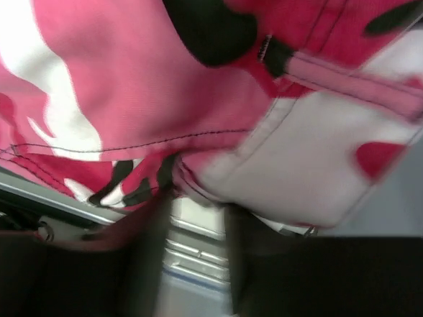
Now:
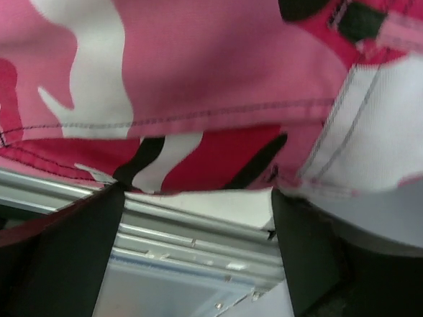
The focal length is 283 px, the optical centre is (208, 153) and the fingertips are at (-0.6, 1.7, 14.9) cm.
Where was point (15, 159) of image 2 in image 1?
[24, 167]
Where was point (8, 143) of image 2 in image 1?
[20, 154]
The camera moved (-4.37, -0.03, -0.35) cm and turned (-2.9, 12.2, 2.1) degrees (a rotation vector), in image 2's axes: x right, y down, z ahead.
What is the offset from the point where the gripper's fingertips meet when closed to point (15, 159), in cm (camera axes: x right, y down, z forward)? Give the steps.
In image 1: (24, 167)
Lens distortion: small
Without the rotation = (24, 167) rotated by (2.9, -12.2, -2.1) degrees = (-76, 163)
Shift in x = -76 - 15 = -91 px
Pixels from centre = -76 - 208 = -284 px
Depth = (focal length * move right - pixels from centre * move ahead) / shift = (283 * (-4.37) - (-284) * (-0.35)) / (-91) = (-1236.71 - 99.4) / (-91) = -1336.11 / (-91) = 14.7 cm
Right of the camera ≈ -10.2 cm
Down from the camera ≈ 0.3 cm
Offset = (right, down, depth) - fingertips = (-10.2, 0.3, 14.7) - (-0.6, 1.7, 14.9) = (-9.6, -1.4, -0.2) cm
Between the fingers? no
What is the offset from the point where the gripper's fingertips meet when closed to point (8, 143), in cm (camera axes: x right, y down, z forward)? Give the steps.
In image 1: (20, 154)
Lens distortion: small
Without the rotation = (20, 154) rotated by (2.9, -12.2, -2.1) degrees = (-83, 148)
Shift in x = -83 - 8 = -91 px
Pixels from centre = -83 - 208 = -291 px
Depth = (focal length * move right - pixels from centre * move ahead) / shift = (283 * (-4.37) - (-291) * (-0.35)) / (-91) = (-1236.71 - 101.85) / (-91) = -1338.56 / (-91) = 14.7 cm
Right of the camera = (x - centre x) * depth / focal length = (8 - 208) * 14.7 / 283 = -10.4 cm
Down from the camera = (y - centre y) * depth / focal length = (143 - 153) * 14.7 / 283 = -0.5 cm
Offset = (right, down, depth) - fingertips = (-10.4, -0.5, 14.7) - (-0.6, 1.7, 14.9) = (-9.8, -2.2, -0.2) cm
Between the fingers? no
